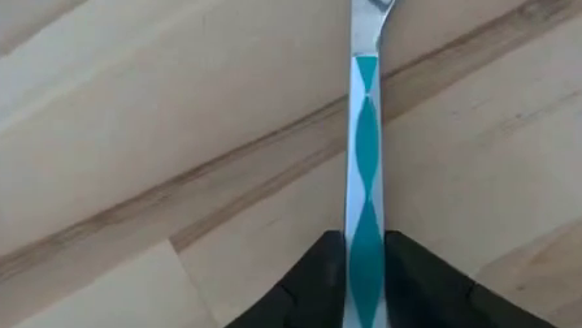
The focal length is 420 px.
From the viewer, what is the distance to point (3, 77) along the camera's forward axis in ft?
0.36

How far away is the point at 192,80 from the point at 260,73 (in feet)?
0.05

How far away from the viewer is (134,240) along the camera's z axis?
108 mm

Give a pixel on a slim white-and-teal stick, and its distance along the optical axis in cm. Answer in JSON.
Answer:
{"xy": [361, 150], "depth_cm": 9.3}

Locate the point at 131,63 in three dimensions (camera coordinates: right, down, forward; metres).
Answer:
(-0.037, -0.023, 0.103)

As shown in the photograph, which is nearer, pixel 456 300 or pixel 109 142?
pixel 456 300

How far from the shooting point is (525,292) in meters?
0.09

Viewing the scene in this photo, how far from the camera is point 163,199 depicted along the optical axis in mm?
105

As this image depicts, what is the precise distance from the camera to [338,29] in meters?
0.09

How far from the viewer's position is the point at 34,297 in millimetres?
117

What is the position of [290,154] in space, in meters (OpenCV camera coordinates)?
(0.000, -0.002, 0.097)

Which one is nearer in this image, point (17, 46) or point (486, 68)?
point (486, 68)

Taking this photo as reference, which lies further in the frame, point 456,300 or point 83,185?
point 83,185

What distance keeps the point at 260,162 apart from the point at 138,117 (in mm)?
31

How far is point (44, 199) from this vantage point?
11.2cm

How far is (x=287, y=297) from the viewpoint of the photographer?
0.229 feet

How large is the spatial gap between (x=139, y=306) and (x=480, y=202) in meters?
0.09

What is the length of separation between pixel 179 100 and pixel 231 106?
13 mm
